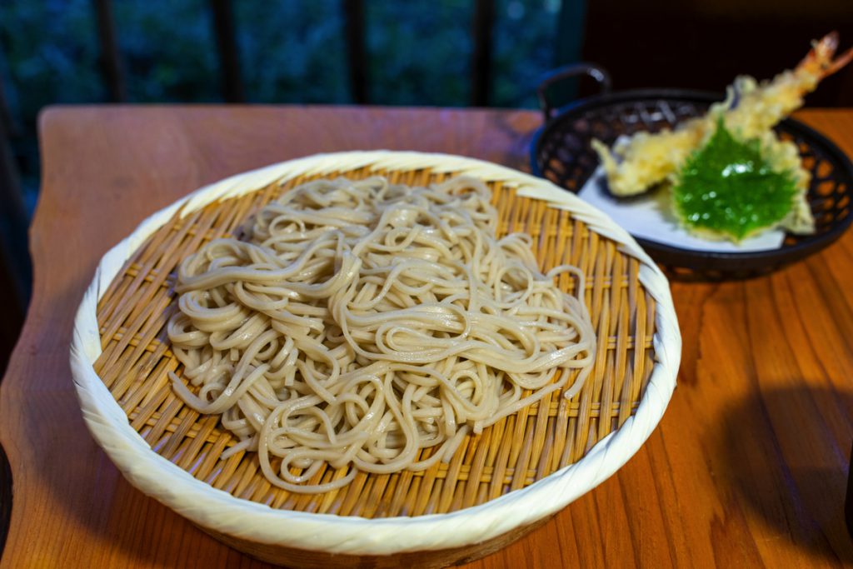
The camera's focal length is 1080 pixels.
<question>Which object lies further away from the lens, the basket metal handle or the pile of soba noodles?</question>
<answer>basket metal handle</answer>
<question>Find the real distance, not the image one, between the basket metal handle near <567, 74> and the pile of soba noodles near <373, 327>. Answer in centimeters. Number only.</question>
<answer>24.3</answer>
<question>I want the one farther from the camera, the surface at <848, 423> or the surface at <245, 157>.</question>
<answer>surface at <245, 157></answer>
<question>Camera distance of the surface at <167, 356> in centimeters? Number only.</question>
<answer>42.9</answer>
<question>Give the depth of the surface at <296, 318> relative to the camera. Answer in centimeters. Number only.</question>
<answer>42.5</answer>
